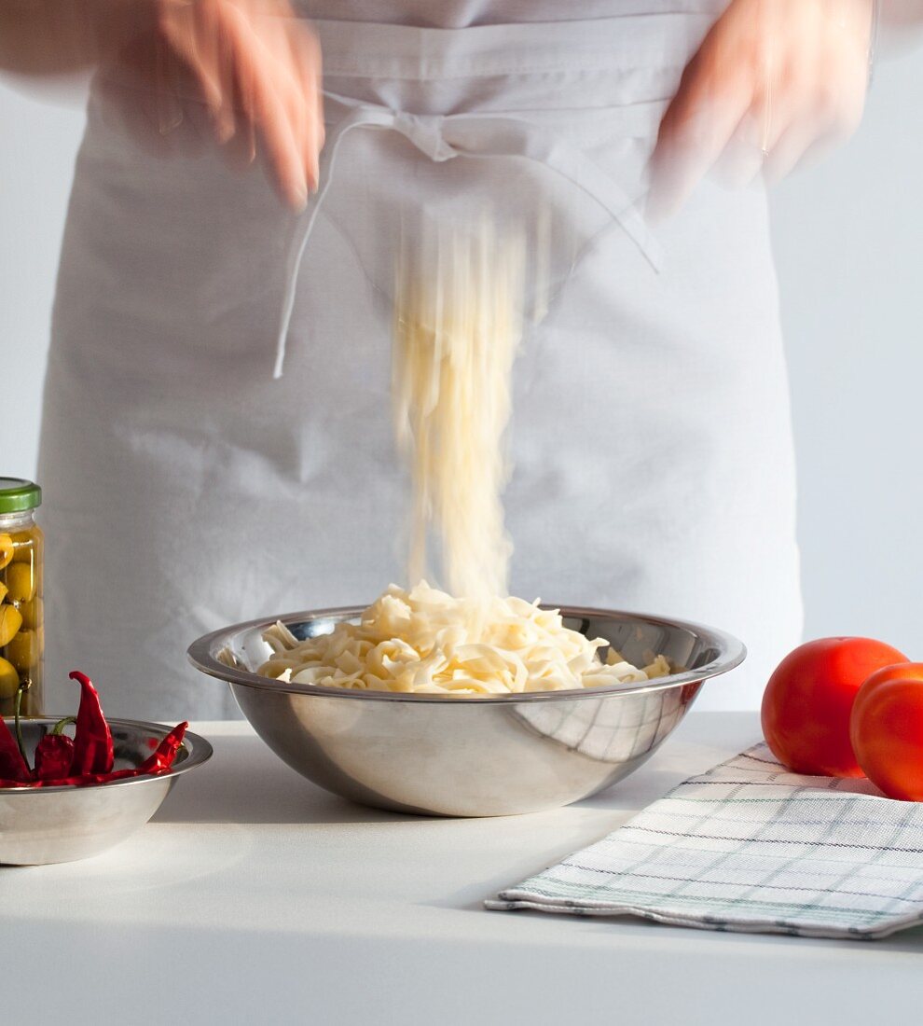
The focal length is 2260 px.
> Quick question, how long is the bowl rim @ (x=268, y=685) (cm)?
The maximum extent of the bowl rim @ (x=268, y=685) is roughly 28.1 cm.
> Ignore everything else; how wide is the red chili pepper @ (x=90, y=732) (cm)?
The span of the red chili pepper @ (x=90, y=732) from edge to edge is 1.8 cm.
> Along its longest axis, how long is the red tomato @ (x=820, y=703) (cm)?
The maximum extent of the red tomato @ (x=820, y=703) is roughly 7.7 cm.
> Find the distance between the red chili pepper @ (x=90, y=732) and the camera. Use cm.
The distance from the camera to the red chili pepper @ (x=90, y=732) is 111.1 cm.
